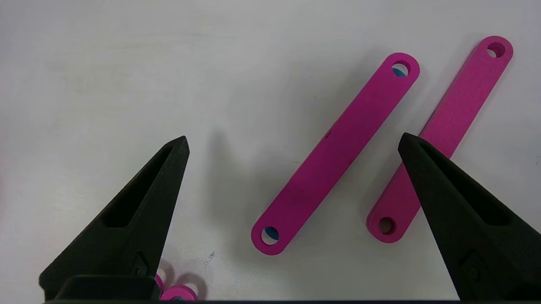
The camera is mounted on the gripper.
Is pixel (494, 138) farther from the camera than pixel (168, 17)? No.
Pixel (273, 139) — depth? 158 mm.
How far from the camera would you say pixel (187, 224) is? 155 mm.
distance camera pixel (9, 160) 171 mm.
Say the depth of pixel (190, 228). 154 mm.
Pixel (67, 201) — depth? 163 mm.
